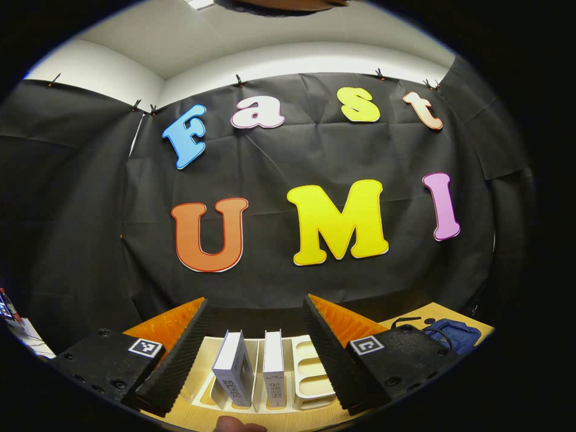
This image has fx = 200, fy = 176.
Depth of the surface at (252, 182) from the viewer?
A. 128 cm B. 77 cm
Answer: B
For this image, is the surface at (353, 134) less than 200 cm away from the camera?
A. No B. Yes
Answer: B
Would the surface at (361, 93) be more than 40 cm from the camera in this shot?
A. No B. Yes
Answer: B
what depth is the surface at (312, 282) at
A. 67 cm B. 108 cm
Answer: A
What's the camera's distance to the surface at (398, 114)?
A. 79 cm B. 43 cm
Answer: A
How far off is the surface at (281, 210) from whoever took this picture?
A. 73 cm B. 35 cm
Answer: A
